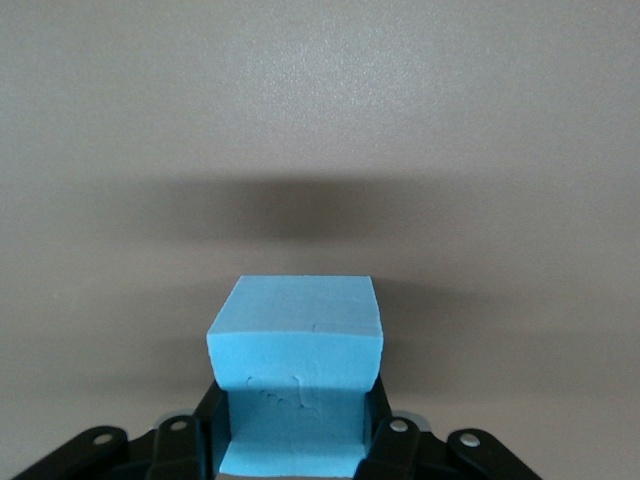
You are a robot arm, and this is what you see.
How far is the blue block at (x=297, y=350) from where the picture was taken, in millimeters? about 128mm
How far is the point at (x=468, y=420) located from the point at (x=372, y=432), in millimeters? about 105mm
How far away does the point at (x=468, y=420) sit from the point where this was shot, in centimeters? about 19.9cm
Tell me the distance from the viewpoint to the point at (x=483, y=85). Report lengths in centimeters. about 15.2cm
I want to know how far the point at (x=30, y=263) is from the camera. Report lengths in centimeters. about 17.6cm
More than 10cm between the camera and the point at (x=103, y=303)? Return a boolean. true
